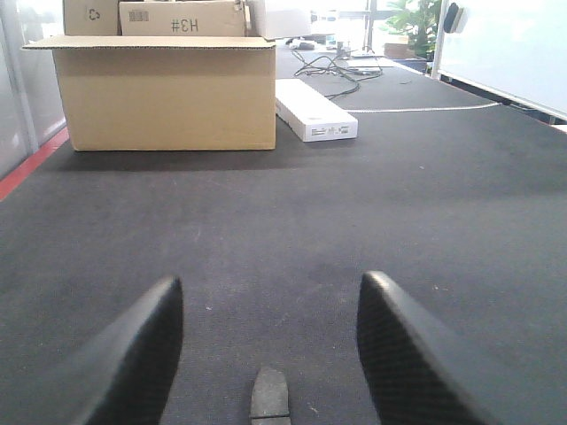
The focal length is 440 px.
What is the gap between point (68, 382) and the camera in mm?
69

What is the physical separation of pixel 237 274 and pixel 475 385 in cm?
49.9

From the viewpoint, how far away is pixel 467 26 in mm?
1618

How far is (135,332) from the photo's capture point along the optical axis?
85 mm

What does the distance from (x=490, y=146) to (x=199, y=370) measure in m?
0.87

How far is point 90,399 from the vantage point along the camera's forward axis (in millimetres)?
63

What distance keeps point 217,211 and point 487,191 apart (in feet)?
1.59

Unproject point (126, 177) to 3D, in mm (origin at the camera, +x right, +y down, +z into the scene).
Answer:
(-282, -30, 846)

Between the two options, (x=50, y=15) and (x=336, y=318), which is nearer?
(x=336, y=318)

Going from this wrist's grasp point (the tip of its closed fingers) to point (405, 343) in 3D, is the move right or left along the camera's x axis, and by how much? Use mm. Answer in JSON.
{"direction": "right", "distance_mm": 27}

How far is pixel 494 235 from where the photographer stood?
65.0 centimetres

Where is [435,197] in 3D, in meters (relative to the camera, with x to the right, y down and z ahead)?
(0.284, 0.009, 0.768)

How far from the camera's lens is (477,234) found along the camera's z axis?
2.140ft

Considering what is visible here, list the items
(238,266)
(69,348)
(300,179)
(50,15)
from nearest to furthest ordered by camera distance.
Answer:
(69,348), (238,266), (300,179), (50,15)

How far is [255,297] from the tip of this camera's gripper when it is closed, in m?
0.41

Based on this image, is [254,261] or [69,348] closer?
[69,348]

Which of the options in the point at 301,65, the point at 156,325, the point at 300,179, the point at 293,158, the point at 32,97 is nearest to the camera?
the point at 156,325

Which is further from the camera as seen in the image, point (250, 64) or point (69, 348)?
point (250, 64)

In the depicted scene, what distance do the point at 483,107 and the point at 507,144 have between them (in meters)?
0.35

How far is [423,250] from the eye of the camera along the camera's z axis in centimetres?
61.2

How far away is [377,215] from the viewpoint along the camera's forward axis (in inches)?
27.81

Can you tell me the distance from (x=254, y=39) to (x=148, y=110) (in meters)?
0.27

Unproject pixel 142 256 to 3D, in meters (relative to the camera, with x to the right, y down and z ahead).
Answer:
(-0.177, 0.086, 0.597)

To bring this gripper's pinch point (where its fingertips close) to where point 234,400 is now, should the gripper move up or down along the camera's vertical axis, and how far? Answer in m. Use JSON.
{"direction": "down", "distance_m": 0.152}

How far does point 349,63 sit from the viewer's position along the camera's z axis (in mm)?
2167

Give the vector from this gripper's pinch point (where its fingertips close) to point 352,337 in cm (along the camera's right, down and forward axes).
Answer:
(8.2, 12.1, 33.6)

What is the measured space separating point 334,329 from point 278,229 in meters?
0.22
